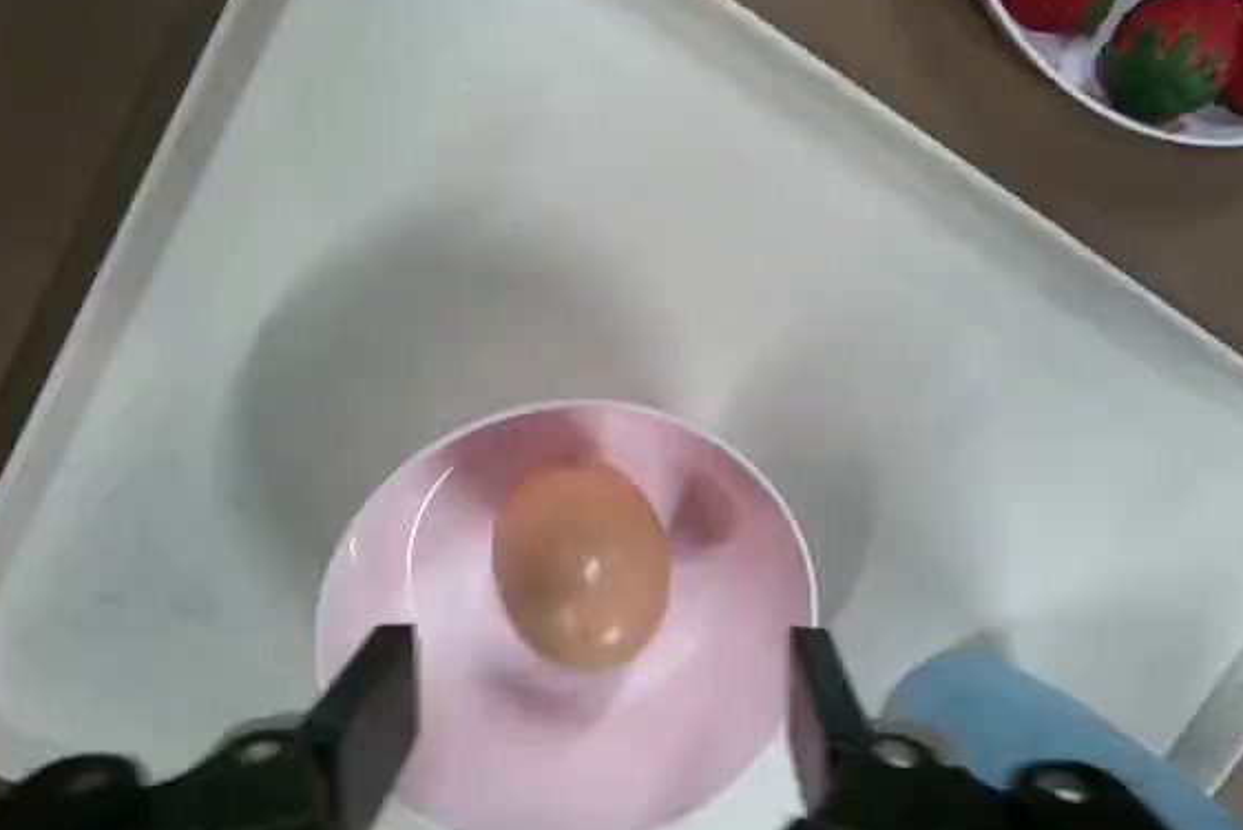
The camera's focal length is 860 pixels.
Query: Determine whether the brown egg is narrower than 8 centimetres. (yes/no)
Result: yes
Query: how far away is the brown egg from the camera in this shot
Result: 19.7 centimetres
